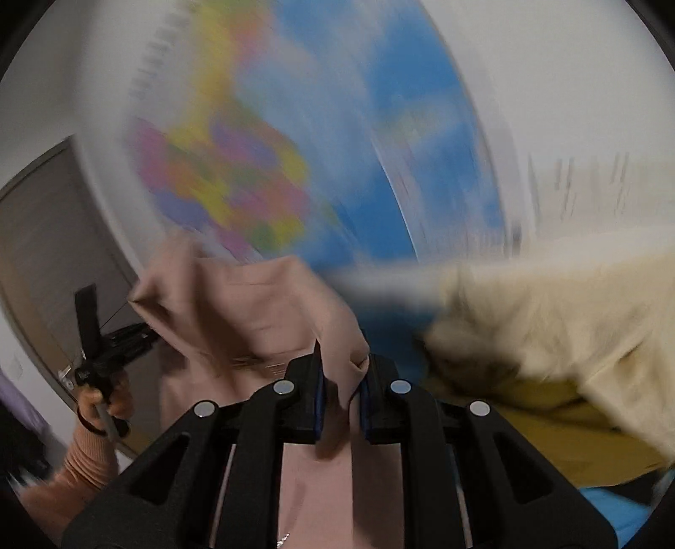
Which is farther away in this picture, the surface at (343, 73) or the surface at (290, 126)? the surface at (290, 126)
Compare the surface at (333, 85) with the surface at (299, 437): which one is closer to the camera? the surface at (299, 437)
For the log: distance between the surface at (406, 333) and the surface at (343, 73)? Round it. 45 centimeters
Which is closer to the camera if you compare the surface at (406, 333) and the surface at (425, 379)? the surface at (425, 379)
